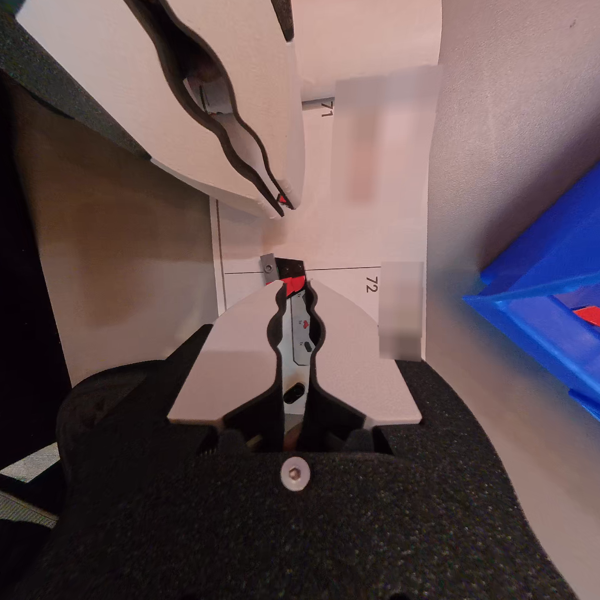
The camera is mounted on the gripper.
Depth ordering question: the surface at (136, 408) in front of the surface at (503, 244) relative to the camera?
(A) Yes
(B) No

A

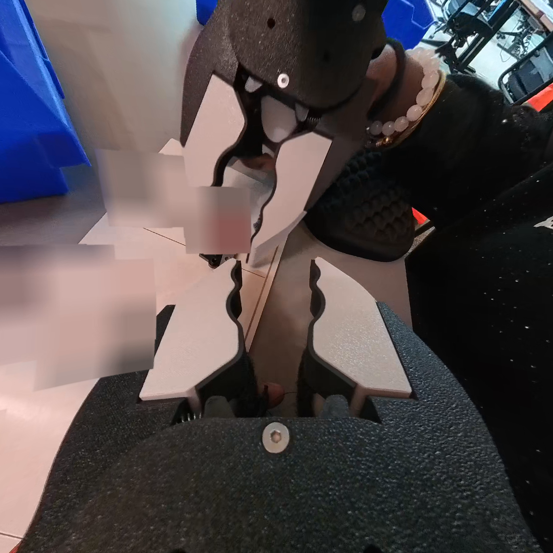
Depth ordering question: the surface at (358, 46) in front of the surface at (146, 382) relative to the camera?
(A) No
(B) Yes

A

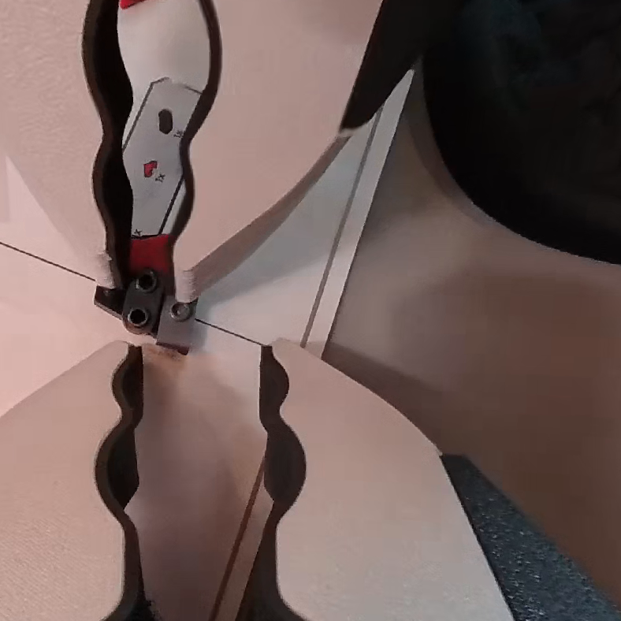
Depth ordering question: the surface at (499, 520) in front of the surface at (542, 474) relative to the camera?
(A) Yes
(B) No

A

